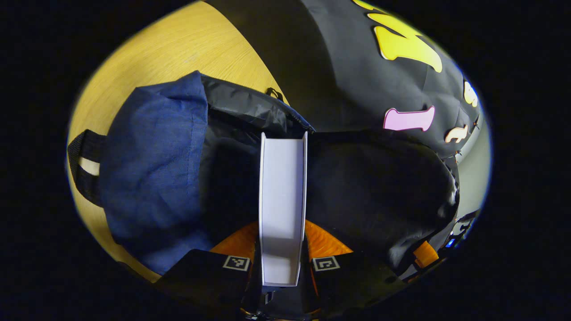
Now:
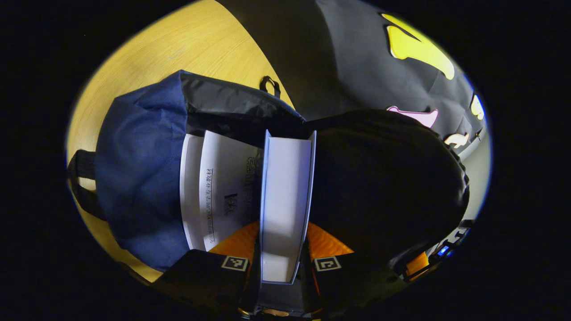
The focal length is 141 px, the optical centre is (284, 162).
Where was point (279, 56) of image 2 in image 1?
[280, 68]
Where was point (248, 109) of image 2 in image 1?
[259, 113]
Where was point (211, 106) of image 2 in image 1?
[225, 105]
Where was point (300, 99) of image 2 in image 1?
[304, 109]
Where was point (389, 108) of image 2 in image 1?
[388, 111]
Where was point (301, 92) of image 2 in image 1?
[303, 103]
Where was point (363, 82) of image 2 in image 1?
[360, 87]
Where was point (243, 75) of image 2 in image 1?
[250, 85]
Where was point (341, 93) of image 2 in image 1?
[341, 100]
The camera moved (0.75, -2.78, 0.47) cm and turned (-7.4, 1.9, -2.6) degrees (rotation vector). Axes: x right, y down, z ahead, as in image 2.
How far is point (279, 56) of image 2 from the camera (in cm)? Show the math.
In image 1: (280, 68)
Lens distortion: too large to triangulate
Depth ≈ 27.6 cm
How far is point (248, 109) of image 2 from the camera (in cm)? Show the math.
In image 1: (259, 113)
Lens distortion: too large to triangulate
Depth ≈ 15.0 cm
